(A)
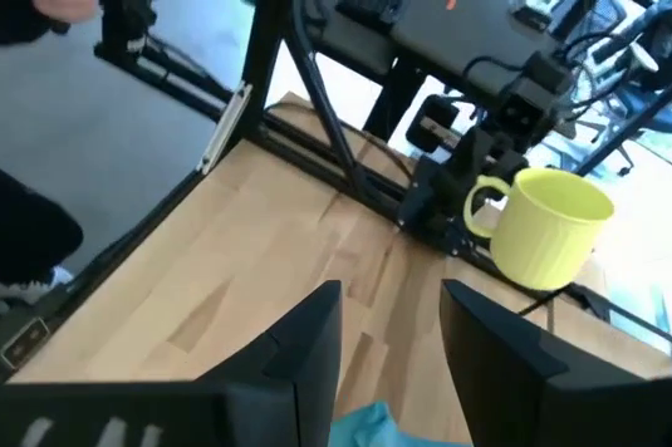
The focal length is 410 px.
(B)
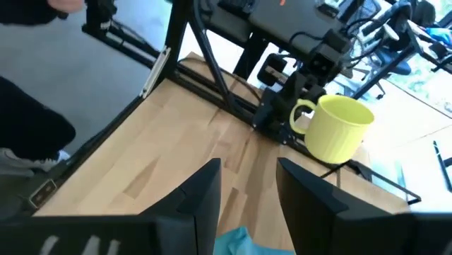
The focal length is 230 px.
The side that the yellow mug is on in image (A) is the right.
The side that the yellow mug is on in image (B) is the right.
